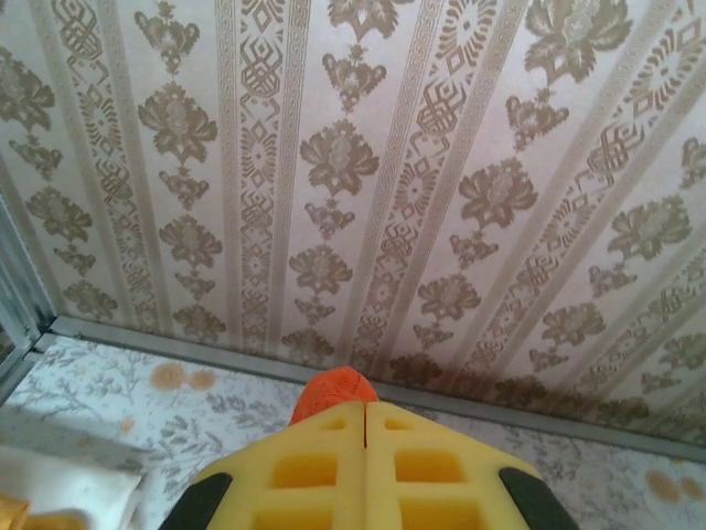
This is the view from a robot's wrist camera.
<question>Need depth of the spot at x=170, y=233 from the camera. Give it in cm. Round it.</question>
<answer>45 centimeters from the camera.</answer>
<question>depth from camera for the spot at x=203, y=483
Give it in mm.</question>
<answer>The camera is 62 millimeters from the spot at x=203, y=483.</answer>
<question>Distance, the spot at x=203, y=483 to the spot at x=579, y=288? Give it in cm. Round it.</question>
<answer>Close to 45 centimeters.</answer>
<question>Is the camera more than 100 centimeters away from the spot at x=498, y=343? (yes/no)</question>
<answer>no</answer>
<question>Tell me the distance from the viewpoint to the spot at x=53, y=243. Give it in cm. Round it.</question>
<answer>Its depth is about 48 centimeters.</answer>
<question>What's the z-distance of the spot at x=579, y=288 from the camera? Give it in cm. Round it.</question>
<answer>About 43 centimeters from the camera.</answer>
